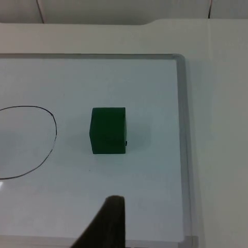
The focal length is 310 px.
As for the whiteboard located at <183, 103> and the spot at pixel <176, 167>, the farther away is the whiteboard located at <183, 103>.
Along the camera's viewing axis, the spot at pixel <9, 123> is 0.53 m out.
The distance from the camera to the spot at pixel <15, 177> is 0.46 m.
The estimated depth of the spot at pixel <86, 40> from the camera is 0.69 m.
